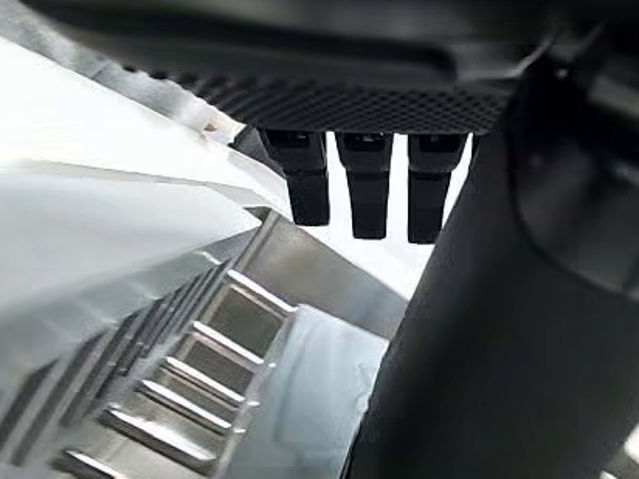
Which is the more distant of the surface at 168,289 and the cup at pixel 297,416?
The surface at 168,289
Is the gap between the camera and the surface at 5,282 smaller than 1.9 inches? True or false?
False
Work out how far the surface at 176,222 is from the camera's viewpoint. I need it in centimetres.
15.9 centimetres
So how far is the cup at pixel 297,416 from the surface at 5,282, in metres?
0.071 metres
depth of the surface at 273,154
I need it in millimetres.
132 millimetres
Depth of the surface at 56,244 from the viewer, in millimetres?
100 millimetres
